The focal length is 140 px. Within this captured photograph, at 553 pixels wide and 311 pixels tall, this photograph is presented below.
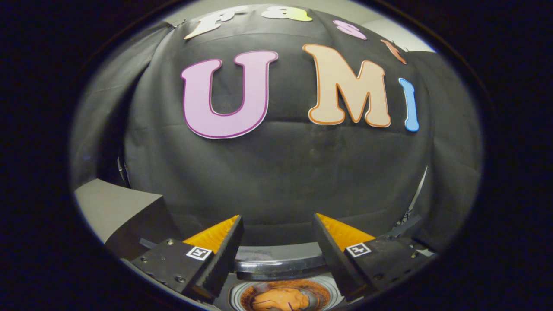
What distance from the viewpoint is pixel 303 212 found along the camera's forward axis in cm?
34.6

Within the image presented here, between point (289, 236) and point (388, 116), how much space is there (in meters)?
0.501

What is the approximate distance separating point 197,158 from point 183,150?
0.159 feet

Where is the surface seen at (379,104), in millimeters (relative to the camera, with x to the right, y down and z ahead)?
(280, -182, 293)

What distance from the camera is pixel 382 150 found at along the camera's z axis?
333mm

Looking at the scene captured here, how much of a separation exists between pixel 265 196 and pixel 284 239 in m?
0.183

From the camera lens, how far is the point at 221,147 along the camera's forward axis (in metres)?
0.300

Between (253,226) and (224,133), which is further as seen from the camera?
(253,226)

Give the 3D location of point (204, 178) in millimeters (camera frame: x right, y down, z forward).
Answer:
(-186, 48, 311)

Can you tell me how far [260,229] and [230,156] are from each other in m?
0.240

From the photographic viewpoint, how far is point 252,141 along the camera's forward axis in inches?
11.85

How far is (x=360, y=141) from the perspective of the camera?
0.319 m

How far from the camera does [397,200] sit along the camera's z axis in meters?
0.384

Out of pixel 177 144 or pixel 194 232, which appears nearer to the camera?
pixel 177 144

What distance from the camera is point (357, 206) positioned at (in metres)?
0.362

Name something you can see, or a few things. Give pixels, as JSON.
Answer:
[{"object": "washer", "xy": [281, 263]}]

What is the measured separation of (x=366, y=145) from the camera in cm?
32.3
